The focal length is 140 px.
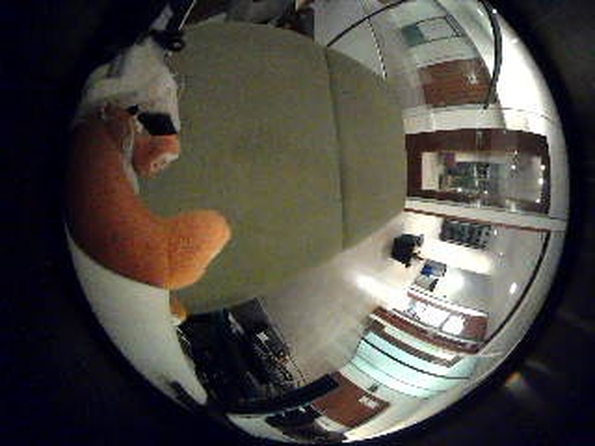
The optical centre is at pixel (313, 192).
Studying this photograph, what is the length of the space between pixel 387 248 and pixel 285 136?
1.954 meters

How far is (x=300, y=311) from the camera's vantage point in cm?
92.3

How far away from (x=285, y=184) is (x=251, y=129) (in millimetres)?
142

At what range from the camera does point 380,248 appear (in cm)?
153.5

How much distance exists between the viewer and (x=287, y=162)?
1.026ft

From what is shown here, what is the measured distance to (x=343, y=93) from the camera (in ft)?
1.294

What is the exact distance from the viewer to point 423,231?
281.6cm

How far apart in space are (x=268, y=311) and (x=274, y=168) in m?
1.072

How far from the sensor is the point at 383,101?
54.8 centimetres

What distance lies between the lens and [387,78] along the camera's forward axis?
150.7cm

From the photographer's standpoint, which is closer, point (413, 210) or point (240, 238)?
point (240, 238)

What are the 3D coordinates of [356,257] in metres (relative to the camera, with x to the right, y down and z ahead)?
(0.409, 0.679, 1.263)

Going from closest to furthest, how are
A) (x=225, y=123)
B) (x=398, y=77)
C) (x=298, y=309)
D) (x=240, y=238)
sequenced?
(x=225, y=123) < (x=240, y=238) < (x=298, y=309) < (x=398, y=77)

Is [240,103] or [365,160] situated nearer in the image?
[240,103]

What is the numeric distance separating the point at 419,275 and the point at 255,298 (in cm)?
632.5

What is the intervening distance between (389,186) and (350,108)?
0.401 metres

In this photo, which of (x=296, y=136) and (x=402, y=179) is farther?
(x=402, y=179)

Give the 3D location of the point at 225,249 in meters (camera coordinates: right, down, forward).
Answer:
(-0.188, 0.128, 0.246)

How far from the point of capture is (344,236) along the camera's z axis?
0.458 meters

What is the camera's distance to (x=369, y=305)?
1655 mm

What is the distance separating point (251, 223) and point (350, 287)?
1.490m

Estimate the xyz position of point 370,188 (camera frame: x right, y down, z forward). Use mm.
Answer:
(217, -2, 515)

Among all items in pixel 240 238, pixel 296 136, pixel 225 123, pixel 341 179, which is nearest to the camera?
pixel 225 123
